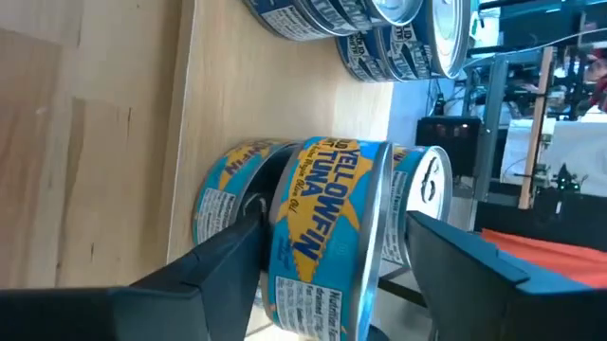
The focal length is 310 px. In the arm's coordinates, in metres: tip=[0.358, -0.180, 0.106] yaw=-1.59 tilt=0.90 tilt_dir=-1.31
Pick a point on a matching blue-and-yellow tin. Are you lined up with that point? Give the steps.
Matching blue-and-yellow tin: pixel (223, 193)
Spot straight below the gripper: (175, 184)
Error right in the image ≈ -0.011 m, ignoring height (the point only appears right of the landing spot because of the viewpoint)
Error up in the image ≈ 0.006 m, ignoring height (the point only appears below the landing spot because of the viewpoint)
Image right, in the arm's axes = (cos(yaw), sin(yaw)) = (cos(-1.59), sin(-1.59)) = (-0.019, -1.000)
Image up, in the arm's axes = (-sin(yaw), cos(yaw)) = (1.000, -0.019)
Move = error right · image right + error up · image up = -0.011 · (-0.019, -1.000) + 0.006 · (1.000, -0.019) = (0.006, 0.011) m
New position = tip + move = (0.358, -0.180) + (0.006, 0.011) = (0.364, -0.169) m
Distance to move = √(0.006² + 0.011²) = 0.013 m
Lined up (within 0.02 m)? 0.013 < 0.02, so yes
